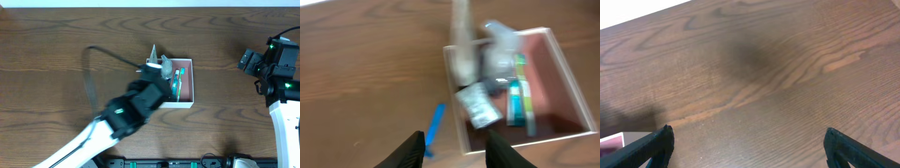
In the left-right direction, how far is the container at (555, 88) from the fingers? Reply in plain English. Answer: 195 mm right, approximately.
